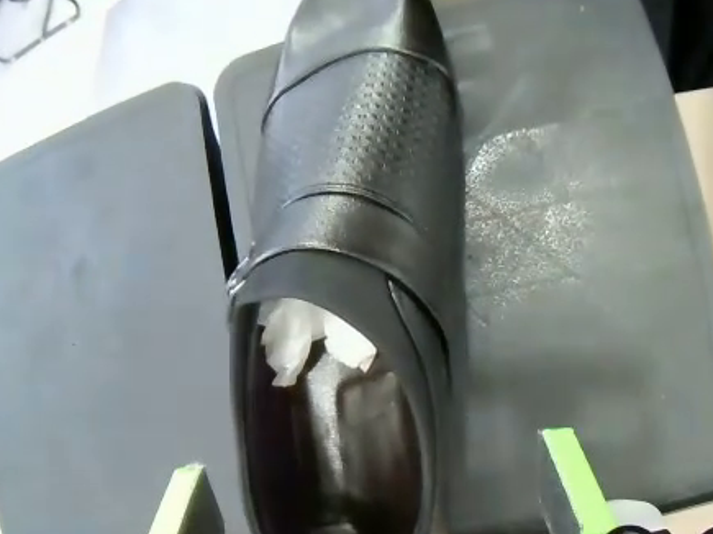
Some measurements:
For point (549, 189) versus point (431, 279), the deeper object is point (549, 189).
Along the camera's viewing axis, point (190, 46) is 175.3 cm out.
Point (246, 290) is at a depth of 17.0 cm.
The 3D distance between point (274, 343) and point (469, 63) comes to 14.8 cm.
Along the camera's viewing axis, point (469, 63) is 25.2 cm out.
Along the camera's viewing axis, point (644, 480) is 22.2 cm out.
